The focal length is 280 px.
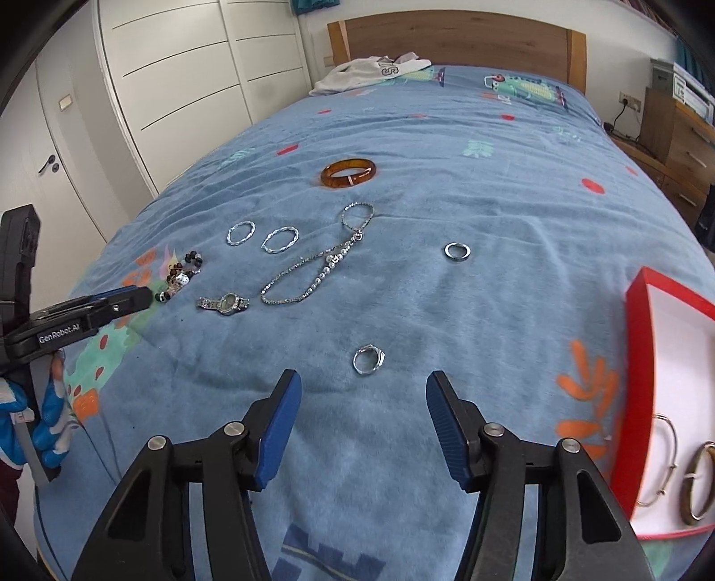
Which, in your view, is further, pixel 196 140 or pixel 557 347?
pixel 196 140

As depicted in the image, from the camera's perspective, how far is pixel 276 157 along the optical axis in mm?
449

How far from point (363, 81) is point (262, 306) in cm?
130.5

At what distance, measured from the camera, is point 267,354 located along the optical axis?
7.66 inches

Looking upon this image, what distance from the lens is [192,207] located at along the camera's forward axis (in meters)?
0.38

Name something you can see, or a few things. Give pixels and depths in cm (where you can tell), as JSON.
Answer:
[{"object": "silver ring", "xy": [367, 359]}, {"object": "crumpled white garment", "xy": [370, 71], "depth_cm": 97.7}, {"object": "wooden headboard", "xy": [456, 41]}, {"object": "red box", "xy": [635, 357]}]

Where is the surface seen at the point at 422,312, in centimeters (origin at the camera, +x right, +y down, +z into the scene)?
(4.1, 0.5, 19.0)

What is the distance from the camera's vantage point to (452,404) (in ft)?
0.29

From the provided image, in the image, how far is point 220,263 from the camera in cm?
27.8

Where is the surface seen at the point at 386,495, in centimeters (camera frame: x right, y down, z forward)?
(1.2, 10.4, 12.4)

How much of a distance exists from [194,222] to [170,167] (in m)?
0.94

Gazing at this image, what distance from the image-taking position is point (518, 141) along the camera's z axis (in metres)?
0.40

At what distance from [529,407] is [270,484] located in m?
0.16

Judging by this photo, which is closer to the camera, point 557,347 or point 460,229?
point 557,347

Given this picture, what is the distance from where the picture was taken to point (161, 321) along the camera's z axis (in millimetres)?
243

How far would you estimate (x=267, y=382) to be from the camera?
181 millimetres

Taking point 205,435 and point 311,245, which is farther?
point 311,245

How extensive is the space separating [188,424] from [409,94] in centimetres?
106.8
